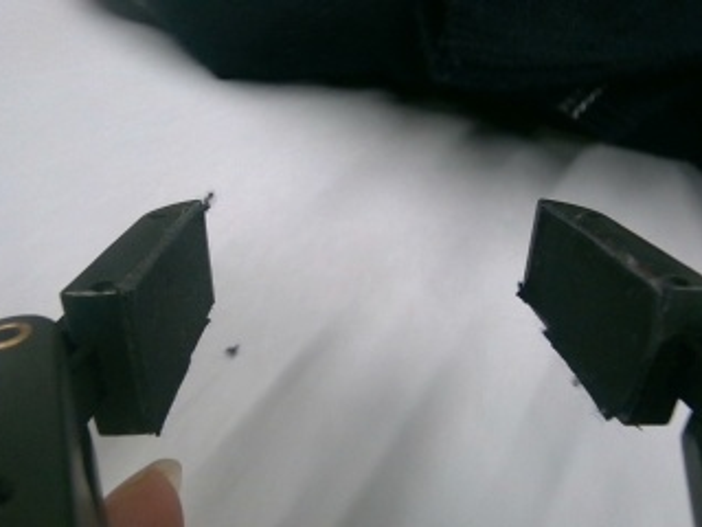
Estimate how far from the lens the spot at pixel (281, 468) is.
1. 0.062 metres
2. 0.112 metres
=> 2
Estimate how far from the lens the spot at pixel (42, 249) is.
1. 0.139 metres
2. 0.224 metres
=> 1
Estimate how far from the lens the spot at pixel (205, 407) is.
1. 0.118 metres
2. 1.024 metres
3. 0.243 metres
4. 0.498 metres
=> 1
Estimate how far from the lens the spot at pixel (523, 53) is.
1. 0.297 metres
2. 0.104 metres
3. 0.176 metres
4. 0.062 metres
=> 3
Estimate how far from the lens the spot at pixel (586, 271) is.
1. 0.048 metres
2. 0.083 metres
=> 2
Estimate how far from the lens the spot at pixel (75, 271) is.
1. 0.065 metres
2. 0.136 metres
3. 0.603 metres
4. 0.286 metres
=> 2
